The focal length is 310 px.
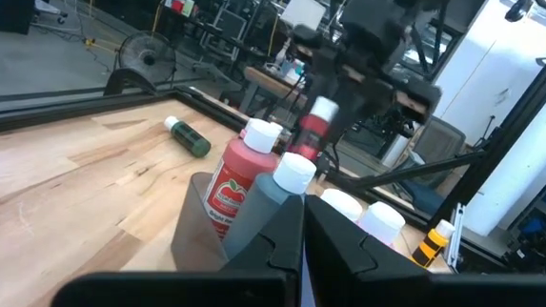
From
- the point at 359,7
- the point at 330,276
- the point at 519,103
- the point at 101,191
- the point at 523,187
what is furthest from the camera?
the point at 523,187

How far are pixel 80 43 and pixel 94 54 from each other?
0.273 m

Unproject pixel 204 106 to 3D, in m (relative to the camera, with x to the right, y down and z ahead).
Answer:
(-0.172, -0.119, 0.782)

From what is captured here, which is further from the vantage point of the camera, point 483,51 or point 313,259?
point 483,51

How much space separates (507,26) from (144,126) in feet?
13.030

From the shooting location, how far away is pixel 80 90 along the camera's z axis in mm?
2531

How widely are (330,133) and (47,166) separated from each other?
319 millimetres

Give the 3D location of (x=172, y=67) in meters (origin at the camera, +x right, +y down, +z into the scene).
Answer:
(-1.030, -0.891, 3.197)

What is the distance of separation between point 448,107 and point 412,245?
334.4 centimetres

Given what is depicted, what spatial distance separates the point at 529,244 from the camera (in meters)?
0.707

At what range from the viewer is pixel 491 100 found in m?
3.291

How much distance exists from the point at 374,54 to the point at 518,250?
72.0cm

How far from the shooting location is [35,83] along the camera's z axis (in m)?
2.281

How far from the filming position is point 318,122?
323 millimetres

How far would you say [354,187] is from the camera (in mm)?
761

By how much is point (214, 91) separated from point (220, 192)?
11.028 feet

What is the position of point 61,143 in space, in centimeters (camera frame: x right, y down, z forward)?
(-27.2, -1.3, 40.1)

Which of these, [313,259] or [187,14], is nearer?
[313,259]

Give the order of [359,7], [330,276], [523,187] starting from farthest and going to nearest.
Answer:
[523,187] > [359,7] > [330,276]

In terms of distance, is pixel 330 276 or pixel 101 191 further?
pixel 101 191

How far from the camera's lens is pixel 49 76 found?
2475 mm

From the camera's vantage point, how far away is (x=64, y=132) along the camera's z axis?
16.84 inches

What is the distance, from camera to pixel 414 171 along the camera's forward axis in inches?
27.42
